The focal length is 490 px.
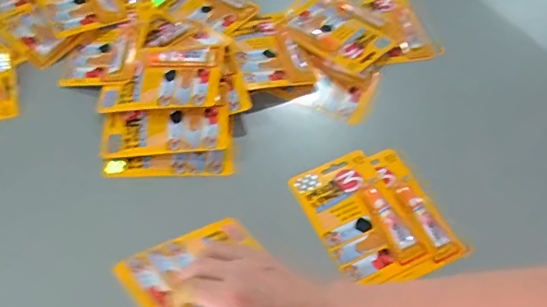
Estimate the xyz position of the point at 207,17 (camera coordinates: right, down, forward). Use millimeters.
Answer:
(-102, -210, 758)

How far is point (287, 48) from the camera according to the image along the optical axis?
721mm

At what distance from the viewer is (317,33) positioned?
0.742m

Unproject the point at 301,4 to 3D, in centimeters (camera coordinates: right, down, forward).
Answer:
(4.8, -25.0, 82.1)

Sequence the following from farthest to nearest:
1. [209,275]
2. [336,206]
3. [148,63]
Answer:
[148,63] > [336,206] > [209,275]

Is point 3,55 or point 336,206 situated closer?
point 336,206

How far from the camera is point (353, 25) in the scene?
2.554 feet

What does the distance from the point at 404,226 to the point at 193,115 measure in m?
0.299

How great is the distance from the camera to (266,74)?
2.261 ft

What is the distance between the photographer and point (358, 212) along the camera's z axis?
604 mm

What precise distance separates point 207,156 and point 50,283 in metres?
0.306

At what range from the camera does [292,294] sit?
406 mm

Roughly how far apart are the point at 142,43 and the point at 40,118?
18.1 cm

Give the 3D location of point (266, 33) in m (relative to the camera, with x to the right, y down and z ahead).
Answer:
(-0.010, -0.182, 0.744)

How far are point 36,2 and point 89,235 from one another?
370 millimetres

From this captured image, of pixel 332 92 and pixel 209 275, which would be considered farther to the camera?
pixel 332 92

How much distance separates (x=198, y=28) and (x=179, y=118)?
16.2 centimetres

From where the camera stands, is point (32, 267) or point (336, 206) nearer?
point (336, 206)

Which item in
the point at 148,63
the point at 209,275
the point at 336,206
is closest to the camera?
the point at 209,275

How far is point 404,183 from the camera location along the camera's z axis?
62.1cm

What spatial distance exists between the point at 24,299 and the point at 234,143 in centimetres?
36.7

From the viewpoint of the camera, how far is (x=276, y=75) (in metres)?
0.687

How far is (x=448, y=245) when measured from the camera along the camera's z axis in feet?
1.911
